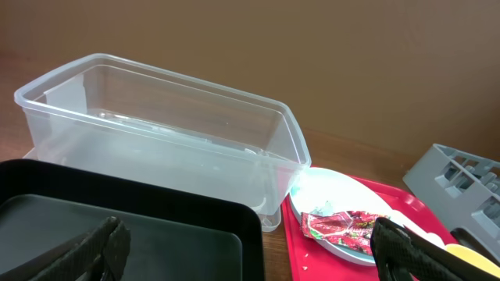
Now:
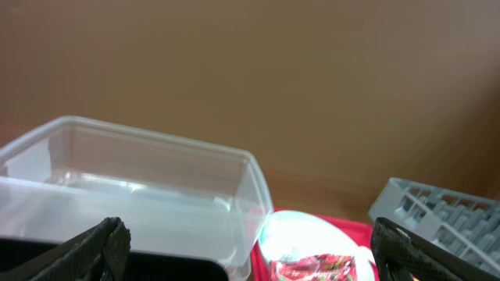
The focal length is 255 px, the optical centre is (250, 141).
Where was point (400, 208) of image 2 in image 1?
[441, 176]
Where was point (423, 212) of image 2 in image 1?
[469, 182]
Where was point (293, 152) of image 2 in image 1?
[328, 110]
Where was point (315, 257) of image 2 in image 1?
[348, 214]
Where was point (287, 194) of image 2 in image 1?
[320, 152]
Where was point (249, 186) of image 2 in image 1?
[283, 138]
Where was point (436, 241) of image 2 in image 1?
[480, 213]
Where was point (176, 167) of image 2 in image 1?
[207, 114]
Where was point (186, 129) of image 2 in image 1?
[217, 78]
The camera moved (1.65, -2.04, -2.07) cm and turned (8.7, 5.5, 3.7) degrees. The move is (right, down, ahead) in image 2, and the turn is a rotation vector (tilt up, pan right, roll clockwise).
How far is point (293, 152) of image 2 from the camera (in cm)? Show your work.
Same point in image 1: (328, 110)
Lens distortion: small
With the camera's turn undone = (328, 110) rotated by (-8.7, -5.5, -3.7) degrees = (301, 145)
Parallax in x = 301 - 293 = 8 px, too small to triangulate
Depth: about 67.6 cm
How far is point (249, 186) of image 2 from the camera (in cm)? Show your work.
Same point in image 1: (283, 138)
Lens distortion: small
With the camera's turn undone = (283, 138) rotated by (-8.7, -5.5, -3.7) degrees = (259, 175)
Parallax in y = 175 - 186 = -11 px
Pixels from centre = 175 - 141 = 34 px
Depth = (focal length * move down - pixels from centre * move ahead) / parallax = (255 * (-2.04) - 34 * (-2.07)) / (-11) = (-520.2 - (-70.38)) / (-11) = -449.82 / (-11) = 40.9 cm
